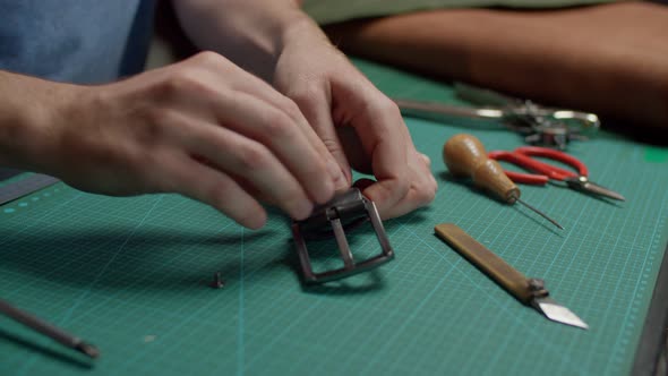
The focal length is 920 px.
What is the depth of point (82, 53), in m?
0.646
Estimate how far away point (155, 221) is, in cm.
53.3
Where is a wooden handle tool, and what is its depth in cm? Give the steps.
Pixel: (507, 275)
Opposite edges: (436, 225), (588, 327)
Apparent size = √((588 - 436)² + (327 - 225)²) = 183 px
Real size ≈ 9.5 cm
Depth = focal length · real size / apparent size = 920 · 9.5 / 183 = 47.8 cm
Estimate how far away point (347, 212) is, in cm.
48.8
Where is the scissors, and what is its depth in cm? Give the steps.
Pixel: (551, 170)
Opposite edges: (490, 152), (625, 199)
Apparent size = √((625 - 490)² + (199 - 152)²) = 143 px
Real size ≈ 9.6 cm
Depth = focal length · real size / apparent size = 920 · 9.6 / 143 = 61.8 cm
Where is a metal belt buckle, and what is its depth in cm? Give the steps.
Pixel: (334, 227)
Opposite edges: (301, 263), (376, 210)
Apparent size = √((376 - 301)² + (263 - 210)²) = 92 px
Real size ≈ 4.8 cm
Depth = focal length · real size / apparent size = 920 · 4.8 / 92 = 48.0 cm
